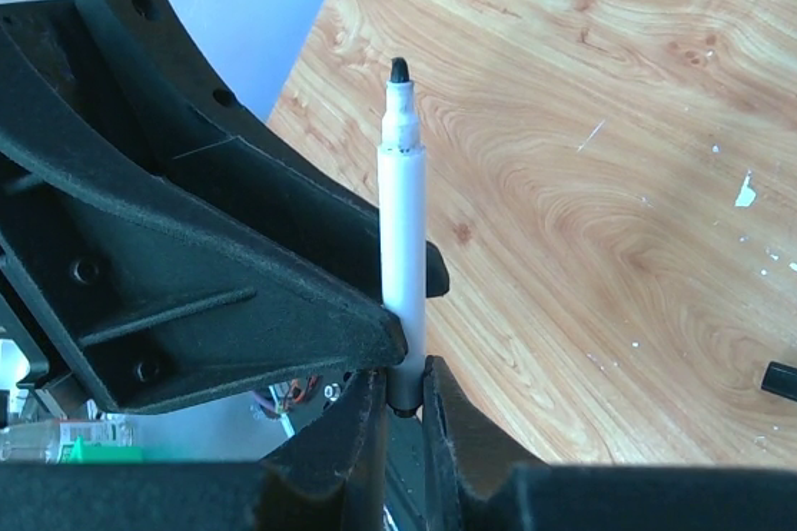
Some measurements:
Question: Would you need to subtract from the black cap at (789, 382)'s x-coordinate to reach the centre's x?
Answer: yes

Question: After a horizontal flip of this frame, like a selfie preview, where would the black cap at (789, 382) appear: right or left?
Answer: left

